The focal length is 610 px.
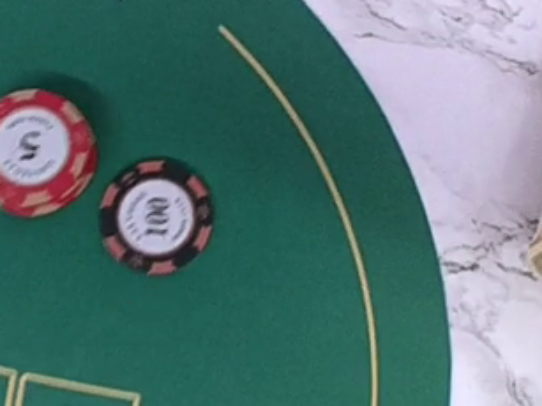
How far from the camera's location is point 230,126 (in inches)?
8.99

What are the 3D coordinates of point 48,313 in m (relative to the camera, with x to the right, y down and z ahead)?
(-0.078, 0.039, 0.202)

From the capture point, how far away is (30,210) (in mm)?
196

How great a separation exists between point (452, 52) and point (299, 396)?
0.534ft

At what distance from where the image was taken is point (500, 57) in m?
0.273

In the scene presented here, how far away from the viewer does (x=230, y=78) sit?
0.231 meters

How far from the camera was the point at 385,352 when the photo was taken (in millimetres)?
236

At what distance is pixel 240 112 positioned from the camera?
230 millimetres

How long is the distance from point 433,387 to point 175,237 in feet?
0.406

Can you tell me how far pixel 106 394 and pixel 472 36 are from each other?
0.221m

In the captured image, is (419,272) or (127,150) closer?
(127,150)

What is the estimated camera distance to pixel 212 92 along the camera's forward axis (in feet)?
0.747

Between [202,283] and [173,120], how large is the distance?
61 mm

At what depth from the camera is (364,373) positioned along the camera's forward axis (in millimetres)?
233

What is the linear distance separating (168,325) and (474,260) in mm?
134

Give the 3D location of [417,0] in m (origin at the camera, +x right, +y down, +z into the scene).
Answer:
(0.069, -0.090, 0.263)

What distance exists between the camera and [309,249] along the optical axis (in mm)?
232

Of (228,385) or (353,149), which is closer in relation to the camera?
(228,385)

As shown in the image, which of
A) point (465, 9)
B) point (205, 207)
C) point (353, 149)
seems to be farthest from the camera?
point (465, 9)

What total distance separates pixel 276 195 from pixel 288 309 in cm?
4.3

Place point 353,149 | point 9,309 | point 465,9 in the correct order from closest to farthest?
point 9,309 < point 353,149 < point 465,9

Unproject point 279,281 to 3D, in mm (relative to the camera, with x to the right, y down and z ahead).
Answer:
(4, 29, 227)

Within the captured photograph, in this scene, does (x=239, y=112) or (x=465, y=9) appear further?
(x=465, y=9)
